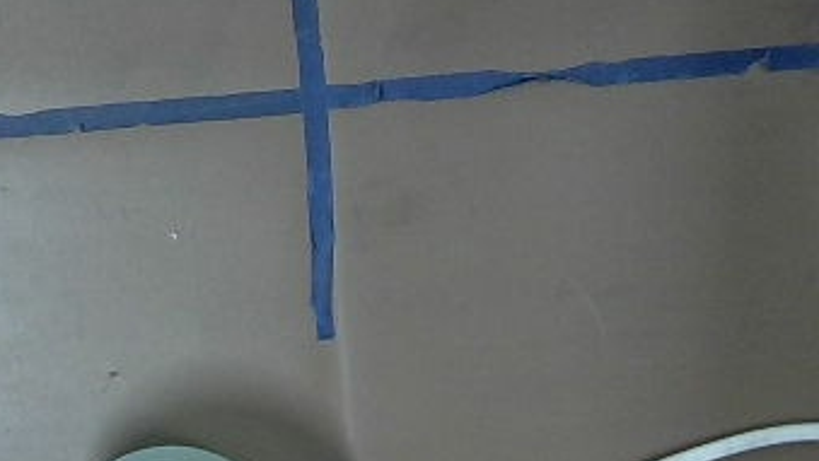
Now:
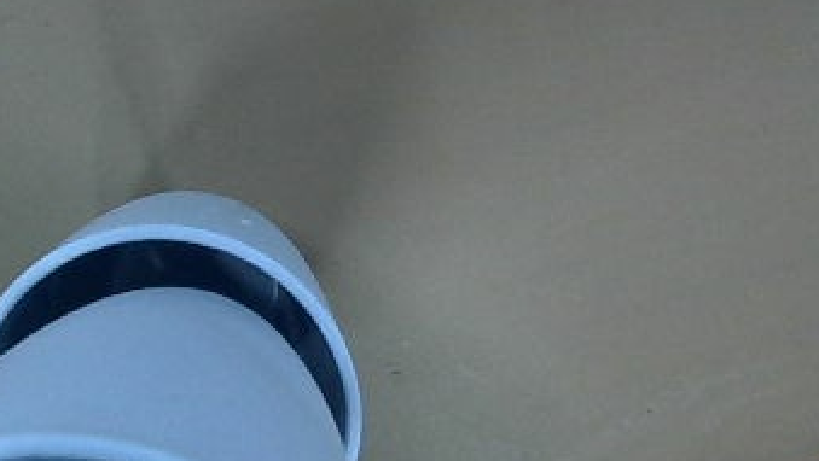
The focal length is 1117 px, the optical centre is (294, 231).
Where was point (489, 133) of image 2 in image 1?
out of view
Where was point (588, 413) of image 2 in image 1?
out of view
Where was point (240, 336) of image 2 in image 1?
out of view
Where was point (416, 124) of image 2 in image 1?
out of view
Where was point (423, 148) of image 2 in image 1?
out of view
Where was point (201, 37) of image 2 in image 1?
out of view
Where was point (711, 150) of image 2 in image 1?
out of view
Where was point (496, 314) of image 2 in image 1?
out of view
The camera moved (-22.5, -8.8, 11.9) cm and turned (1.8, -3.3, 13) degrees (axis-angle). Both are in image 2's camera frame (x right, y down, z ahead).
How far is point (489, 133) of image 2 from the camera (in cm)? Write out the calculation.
Match in image 1: out of view, so can't triangulate
Depth by eye ≈ 31.0 cm
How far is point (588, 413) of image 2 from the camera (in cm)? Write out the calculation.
Match in image 1: out of view, so can't triangulate
Depth by eye ≈ 32.8 cm
